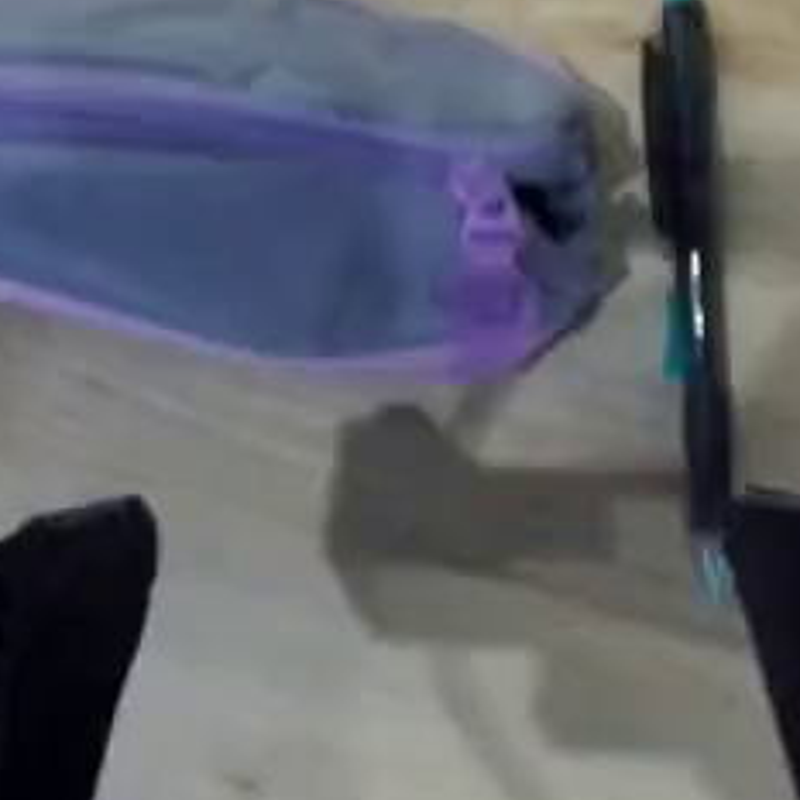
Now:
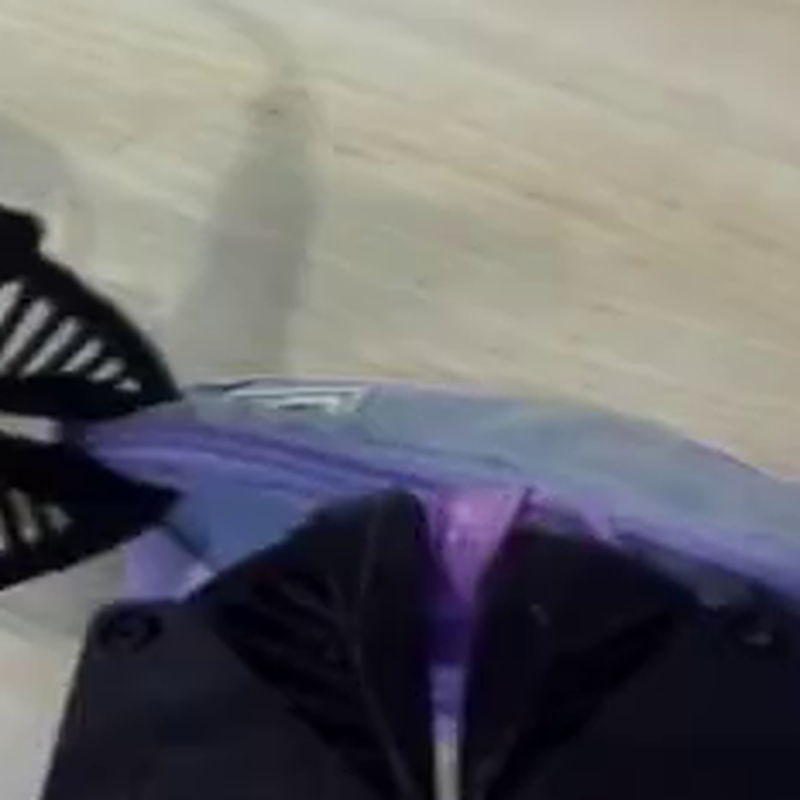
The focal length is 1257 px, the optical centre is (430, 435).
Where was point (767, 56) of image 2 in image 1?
out of view
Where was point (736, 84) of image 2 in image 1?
out of view
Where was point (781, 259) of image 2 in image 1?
out of view
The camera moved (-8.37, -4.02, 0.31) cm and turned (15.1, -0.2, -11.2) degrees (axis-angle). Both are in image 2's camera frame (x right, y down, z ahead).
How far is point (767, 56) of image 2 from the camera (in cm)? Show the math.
In image 1: out of view, so can't triangulate
Estimated depth ~ 35.8 cm
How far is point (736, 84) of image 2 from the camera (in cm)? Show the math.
In image 1: out of view, so can't triangulate
Estimated depth ~ 35.9 cm
